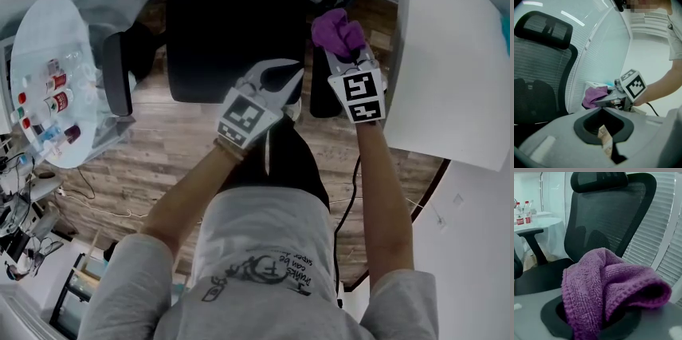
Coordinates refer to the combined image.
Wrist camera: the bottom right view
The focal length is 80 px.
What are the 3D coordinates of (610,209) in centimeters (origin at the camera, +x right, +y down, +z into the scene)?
(5.8, -21.1, 31.3)

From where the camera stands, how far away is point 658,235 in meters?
0.32

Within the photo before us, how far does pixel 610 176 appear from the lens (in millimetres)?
222

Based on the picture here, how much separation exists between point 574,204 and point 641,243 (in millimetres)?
519

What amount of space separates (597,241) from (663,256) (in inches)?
13.33

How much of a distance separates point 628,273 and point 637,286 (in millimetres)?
20

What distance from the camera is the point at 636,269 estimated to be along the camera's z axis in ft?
0.28

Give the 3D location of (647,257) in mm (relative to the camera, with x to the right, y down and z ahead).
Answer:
(278, 14, 403)

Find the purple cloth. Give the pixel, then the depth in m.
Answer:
(606, 282), 0.083 m

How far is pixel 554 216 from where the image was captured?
1.32m

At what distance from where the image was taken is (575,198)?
18.20 inches

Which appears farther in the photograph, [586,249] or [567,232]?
[567,232]

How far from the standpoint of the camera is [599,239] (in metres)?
0.37

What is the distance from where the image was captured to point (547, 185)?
1.26 m

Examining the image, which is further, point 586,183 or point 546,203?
point 546,203

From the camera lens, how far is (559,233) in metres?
0.76

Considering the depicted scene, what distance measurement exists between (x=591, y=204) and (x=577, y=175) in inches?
8.46
